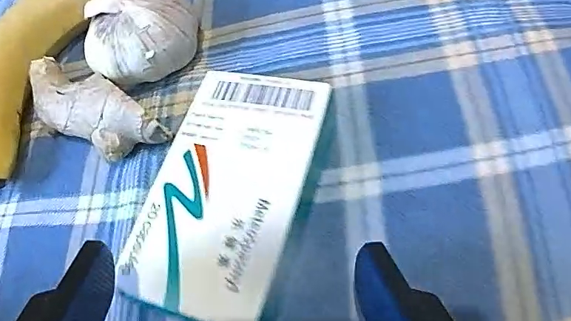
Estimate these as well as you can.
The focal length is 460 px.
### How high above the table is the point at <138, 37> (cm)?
2.7

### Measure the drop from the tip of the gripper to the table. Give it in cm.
1.7

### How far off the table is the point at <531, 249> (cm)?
0.0

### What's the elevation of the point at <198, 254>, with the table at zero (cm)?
1.9

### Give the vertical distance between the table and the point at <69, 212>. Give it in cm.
0.0

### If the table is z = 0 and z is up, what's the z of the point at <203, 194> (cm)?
1.9

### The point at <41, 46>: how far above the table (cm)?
1.8

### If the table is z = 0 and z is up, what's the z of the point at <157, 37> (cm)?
2.4

